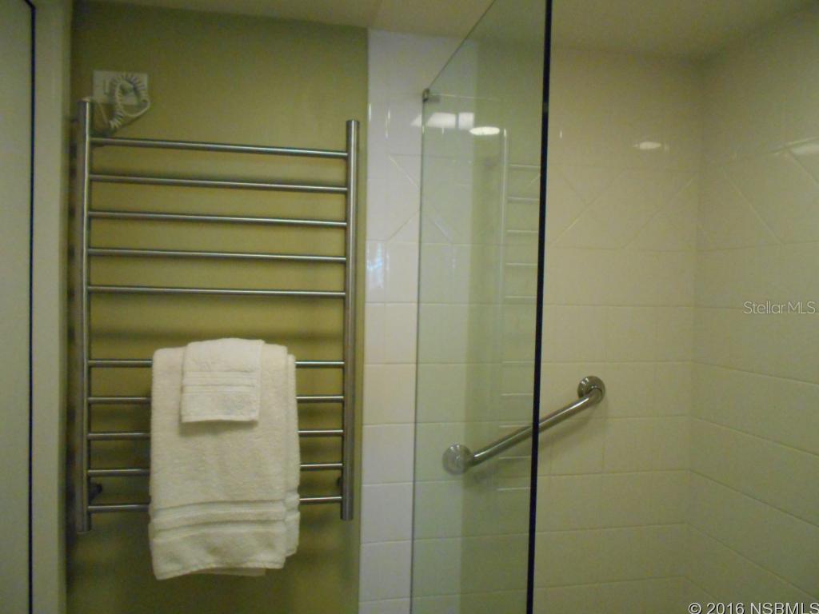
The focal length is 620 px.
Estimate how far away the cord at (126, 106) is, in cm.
138.4
